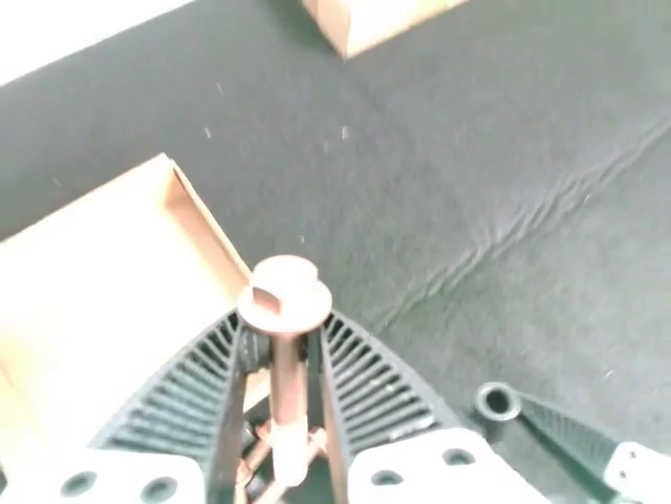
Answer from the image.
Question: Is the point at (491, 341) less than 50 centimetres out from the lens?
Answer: Yep

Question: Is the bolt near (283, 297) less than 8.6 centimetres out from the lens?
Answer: Nope

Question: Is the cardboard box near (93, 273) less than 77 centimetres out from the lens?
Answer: Yep

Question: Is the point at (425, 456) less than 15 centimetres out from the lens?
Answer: Yep

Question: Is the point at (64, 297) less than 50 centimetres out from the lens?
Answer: Yep

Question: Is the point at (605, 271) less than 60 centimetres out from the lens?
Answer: Yep

